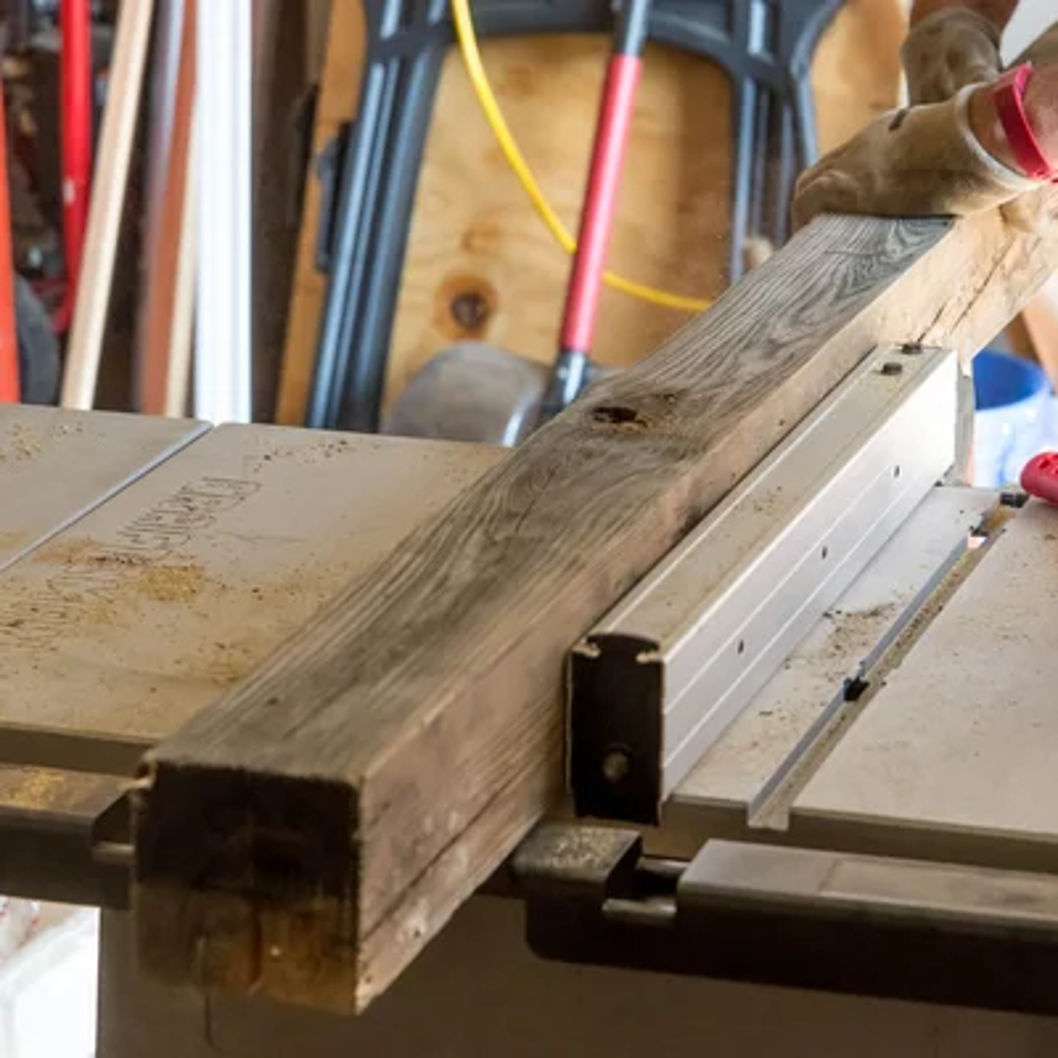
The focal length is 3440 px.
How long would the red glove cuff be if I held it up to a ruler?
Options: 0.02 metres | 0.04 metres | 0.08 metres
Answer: 0.08 metres
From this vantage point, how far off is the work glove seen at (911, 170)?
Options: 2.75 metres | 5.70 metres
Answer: 2.75 metres
